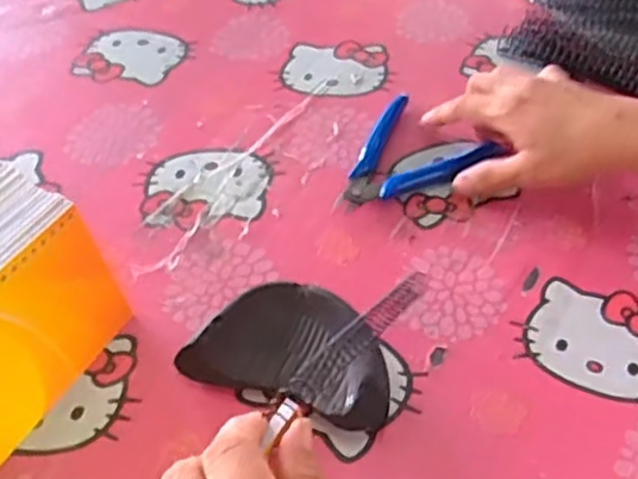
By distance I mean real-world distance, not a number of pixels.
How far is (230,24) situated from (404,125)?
0.614 ft

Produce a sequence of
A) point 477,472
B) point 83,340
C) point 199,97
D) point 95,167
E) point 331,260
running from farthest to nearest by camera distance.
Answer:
point 199,97 > point 95,167 > point 331,260 > point 83,340 > point 477,472

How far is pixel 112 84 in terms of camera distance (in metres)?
0.58

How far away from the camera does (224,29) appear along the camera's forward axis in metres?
0.62

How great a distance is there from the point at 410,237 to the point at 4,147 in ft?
0.94

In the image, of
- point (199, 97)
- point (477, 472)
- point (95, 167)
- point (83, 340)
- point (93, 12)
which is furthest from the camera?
point (93, 12)

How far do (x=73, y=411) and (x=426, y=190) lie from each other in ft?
0.81

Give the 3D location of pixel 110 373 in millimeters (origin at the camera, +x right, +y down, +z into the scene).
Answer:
(-109, 70, 401)

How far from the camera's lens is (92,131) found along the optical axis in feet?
1.77

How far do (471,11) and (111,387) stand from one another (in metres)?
0.43

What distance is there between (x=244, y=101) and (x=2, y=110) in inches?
6.84

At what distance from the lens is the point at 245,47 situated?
0.61 metres

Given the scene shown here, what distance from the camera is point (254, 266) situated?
17.82 inches

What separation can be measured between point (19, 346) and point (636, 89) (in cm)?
44.9

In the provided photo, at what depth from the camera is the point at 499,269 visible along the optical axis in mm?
446

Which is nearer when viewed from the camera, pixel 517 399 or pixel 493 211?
pixel 517 399

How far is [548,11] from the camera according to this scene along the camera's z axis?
24.12 inches

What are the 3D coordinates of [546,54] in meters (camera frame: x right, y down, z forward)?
(0.179, -0.145, 0.590)

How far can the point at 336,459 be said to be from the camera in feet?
1.20

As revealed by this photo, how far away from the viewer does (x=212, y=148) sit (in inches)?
20.65

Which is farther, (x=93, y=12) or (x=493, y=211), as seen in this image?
(x=93, y=12)

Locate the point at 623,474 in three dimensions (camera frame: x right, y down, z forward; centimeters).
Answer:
(14.6, 11.3, 36.0)

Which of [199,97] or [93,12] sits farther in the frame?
[93,12]
